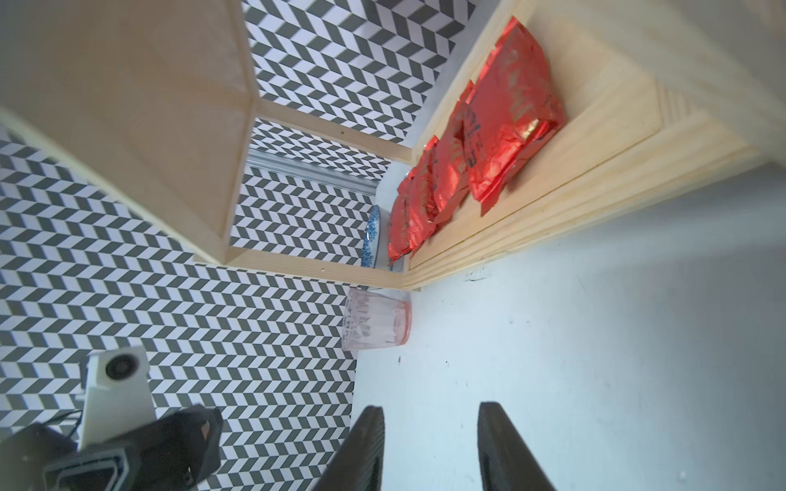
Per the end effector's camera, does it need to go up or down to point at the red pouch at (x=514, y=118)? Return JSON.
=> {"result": "up"}
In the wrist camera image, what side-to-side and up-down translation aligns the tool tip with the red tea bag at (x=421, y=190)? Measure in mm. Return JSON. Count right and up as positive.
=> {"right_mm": 9, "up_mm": 30}
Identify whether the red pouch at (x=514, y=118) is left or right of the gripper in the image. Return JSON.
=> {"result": "right"}
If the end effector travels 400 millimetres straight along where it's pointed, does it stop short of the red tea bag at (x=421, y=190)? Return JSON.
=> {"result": false}
